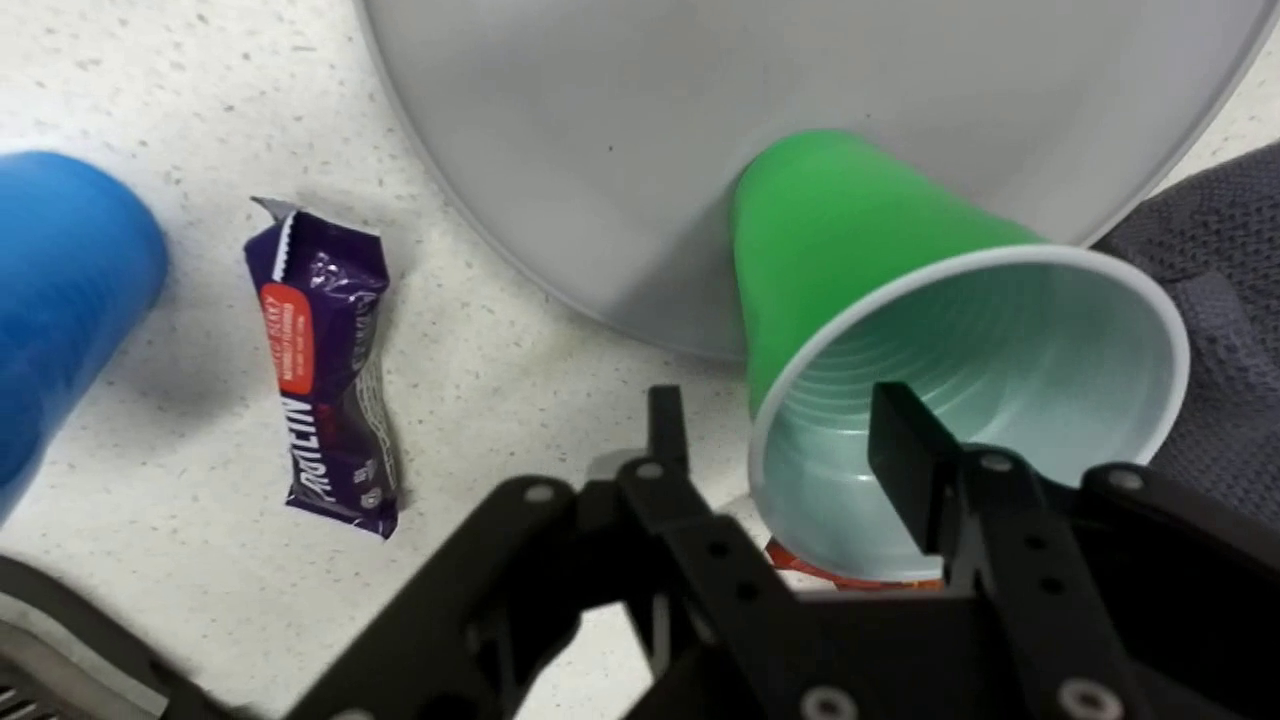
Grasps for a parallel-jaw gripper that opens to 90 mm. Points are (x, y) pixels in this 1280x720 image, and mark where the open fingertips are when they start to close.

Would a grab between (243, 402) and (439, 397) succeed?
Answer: Yes

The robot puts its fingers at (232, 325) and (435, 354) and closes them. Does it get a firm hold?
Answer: No

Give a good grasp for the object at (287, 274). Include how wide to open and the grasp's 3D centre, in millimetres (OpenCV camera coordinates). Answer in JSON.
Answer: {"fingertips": [[262, 402], [421, 372]], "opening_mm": 60, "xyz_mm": [-112, 13, 268]}

